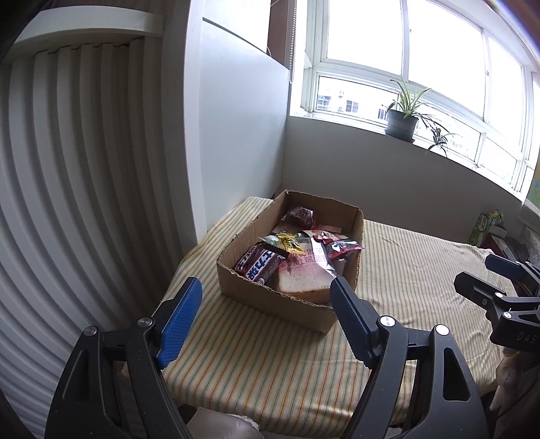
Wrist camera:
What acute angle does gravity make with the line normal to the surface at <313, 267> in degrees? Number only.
15
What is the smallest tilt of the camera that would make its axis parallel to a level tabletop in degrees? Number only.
33
